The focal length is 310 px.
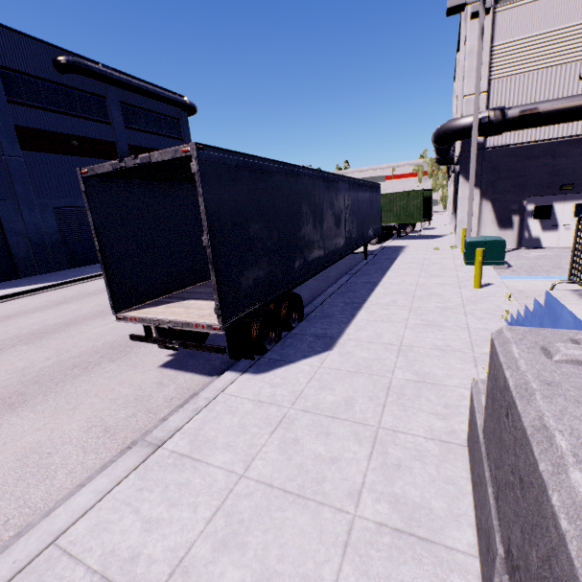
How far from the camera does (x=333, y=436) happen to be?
12.6 feet

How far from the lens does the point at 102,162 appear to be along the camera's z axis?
24.4 metres

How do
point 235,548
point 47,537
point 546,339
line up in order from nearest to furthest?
point 546,339
point 235,548
point 47,537

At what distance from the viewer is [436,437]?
3.66m

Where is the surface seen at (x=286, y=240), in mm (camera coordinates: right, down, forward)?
(-106, -1149, 6936)

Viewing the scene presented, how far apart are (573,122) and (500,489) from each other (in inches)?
741

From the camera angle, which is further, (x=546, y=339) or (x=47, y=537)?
(x=47, y=537)

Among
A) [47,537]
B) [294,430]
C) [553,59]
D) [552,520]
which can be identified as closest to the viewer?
[552,520]

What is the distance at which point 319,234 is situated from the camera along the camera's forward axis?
29.1 ft

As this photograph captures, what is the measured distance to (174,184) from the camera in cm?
737

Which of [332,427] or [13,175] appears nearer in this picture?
[332,427]

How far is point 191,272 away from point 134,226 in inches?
74.4

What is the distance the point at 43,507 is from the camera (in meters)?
3.52

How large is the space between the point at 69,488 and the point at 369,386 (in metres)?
4.17

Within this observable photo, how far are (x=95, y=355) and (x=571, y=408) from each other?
8.76 m

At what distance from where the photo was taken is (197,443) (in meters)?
3.93

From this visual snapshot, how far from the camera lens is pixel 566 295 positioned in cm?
396

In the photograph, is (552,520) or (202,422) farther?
(202,422)

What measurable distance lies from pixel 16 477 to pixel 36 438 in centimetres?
80

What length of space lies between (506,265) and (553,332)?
11.9m

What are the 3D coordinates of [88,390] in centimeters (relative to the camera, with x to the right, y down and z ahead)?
(-392, 193, 596)

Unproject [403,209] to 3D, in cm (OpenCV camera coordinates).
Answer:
(780, -566, 2128)

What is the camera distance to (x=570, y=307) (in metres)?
3.57
